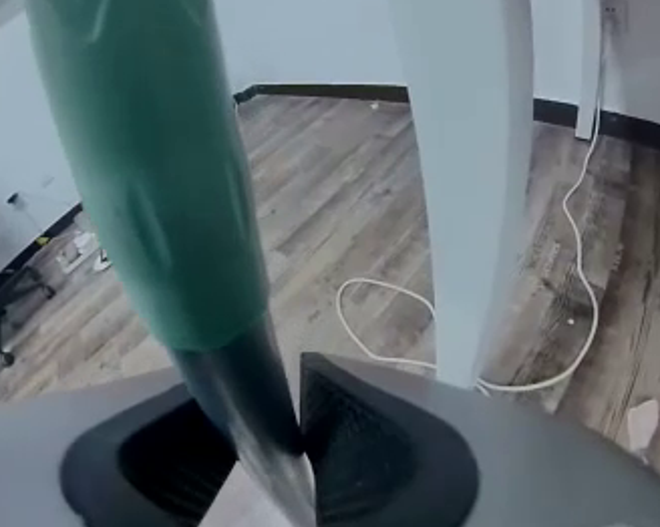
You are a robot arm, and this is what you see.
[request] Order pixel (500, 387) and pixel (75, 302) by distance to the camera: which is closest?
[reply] Pixel (500, 387).
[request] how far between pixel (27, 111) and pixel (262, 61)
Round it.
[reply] Roughly 149 centimetres.
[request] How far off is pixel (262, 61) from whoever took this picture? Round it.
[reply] Roughly 151 centimetres.
